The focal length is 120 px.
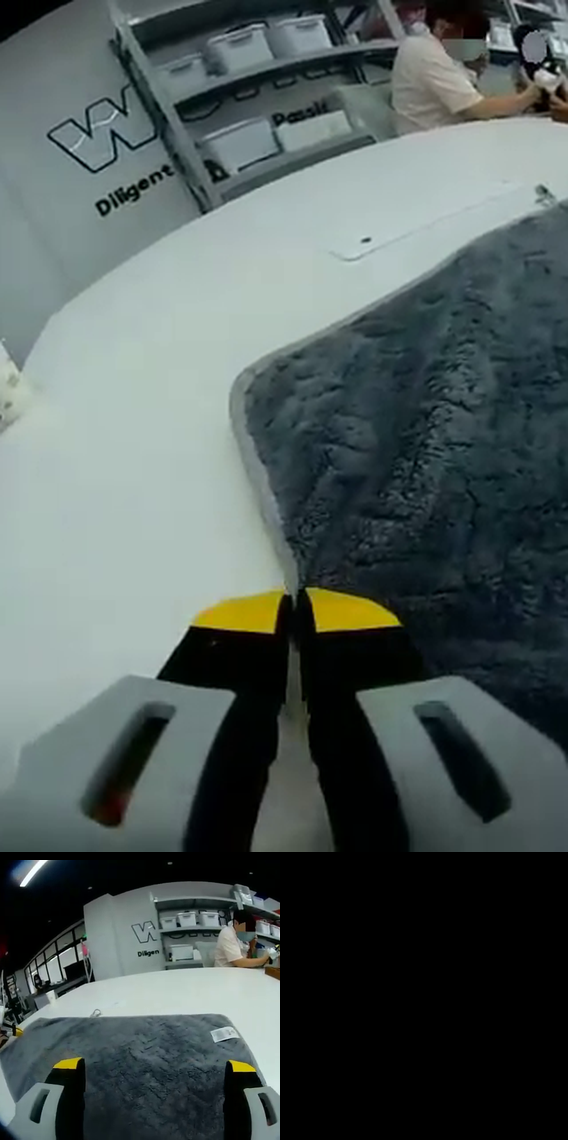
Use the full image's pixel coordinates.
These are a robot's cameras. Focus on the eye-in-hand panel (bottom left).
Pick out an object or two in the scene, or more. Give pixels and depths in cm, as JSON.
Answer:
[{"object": "towel", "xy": [145, 1046], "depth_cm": 19.9}, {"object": "white label", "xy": [225, 1034], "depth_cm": 17.3}]

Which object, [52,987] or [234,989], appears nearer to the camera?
[234,989]

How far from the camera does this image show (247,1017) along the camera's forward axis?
0.193 m

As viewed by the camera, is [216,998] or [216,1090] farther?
[216,998]

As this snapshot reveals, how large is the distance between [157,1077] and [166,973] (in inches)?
29.00

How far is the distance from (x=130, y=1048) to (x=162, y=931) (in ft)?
6.391

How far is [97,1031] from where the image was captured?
0.903 ft

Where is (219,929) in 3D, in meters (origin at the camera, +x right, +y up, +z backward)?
(1.211, 1.150, -1.406)

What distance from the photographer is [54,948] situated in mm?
3652

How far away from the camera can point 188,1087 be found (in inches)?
4.33

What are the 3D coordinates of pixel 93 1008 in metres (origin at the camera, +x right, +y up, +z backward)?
(-0.177, -0.030, -0.440)

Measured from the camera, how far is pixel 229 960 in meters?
0.769

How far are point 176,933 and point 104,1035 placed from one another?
99.44 inches

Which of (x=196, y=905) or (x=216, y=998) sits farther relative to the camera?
(x=196, y=905)

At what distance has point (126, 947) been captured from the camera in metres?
2.536

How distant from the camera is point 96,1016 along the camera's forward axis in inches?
14.57

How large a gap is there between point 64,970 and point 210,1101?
4.910 m

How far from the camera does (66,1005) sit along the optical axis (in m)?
0.577
